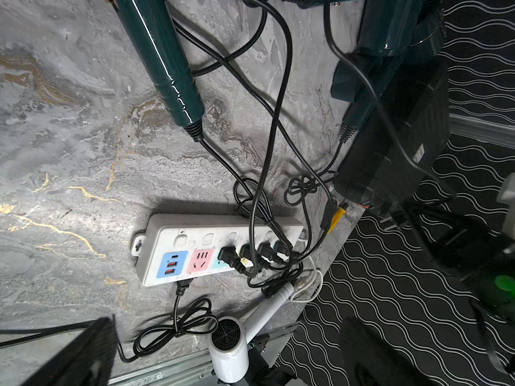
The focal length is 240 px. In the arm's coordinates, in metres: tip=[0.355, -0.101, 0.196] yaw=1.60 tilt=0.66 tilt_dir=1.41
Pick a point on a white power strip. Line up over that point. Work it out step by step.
White power strip: at (188, 232)
Spot straight below the gripper: (105, 161)
Error right in the image: about 0.059 m
Error up in the image: about -0.091 m
Image right, in the arm's axes = (cos(yaw), sin(yaw)) = (cos(1.60), sin(1.60)) = (-0.029, 1.000)
Image up, in the arm's axes = (-sin(yaw), cos(yaw)) = (-1.000, -0.029)
Move = error right * image right + error up * image up = 0.059 * (-0.029, 1.000) + (-0.091) * (-1.000, -0.029) = (0.089, 0.062) m
Target = tip + move = (0.355, -0.101) + (0.089, 0.062) = (0.444, -0.039) m
Length of the move = sqrt(0.089^2 + 0.062^2) = 0.108 m
Lined up before moving (within 0.02 m)? 0.108 >= 0.02, so no
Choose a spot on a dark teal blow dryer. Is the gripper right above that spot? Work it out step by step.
Dark teal blow dryer: at (165, 68)
Spot straight below the gripper: (105, 161)
Error right in the image: about 0.053 m
Error up in the image: about 0.070 m
Image right, in the arm's axes = (cos(yaw), sin(yaw)) = (cos(1.60), sin(1.60)) = (-0.029, 1.000)
Image up, in the arm's axes = (-sin(yaw), cos(yaw)) = (-1.000, -0.029)
Move = error right * image right + error up * image up = 0.053 * (-0.029, 1.000) + 0.070 * (-1.000, -0.029) = (-0.072, 0.051) m
Target = tip + move = (0.355, -0.101) + (-0.072, 0.051) = (0.283, -0.050) m
Length of the move = sqrt((-0.072)^2 + 0.051^2) = 0.088 m
Lined up (within 0.02 m)? 0.088 >= 0.02, so no
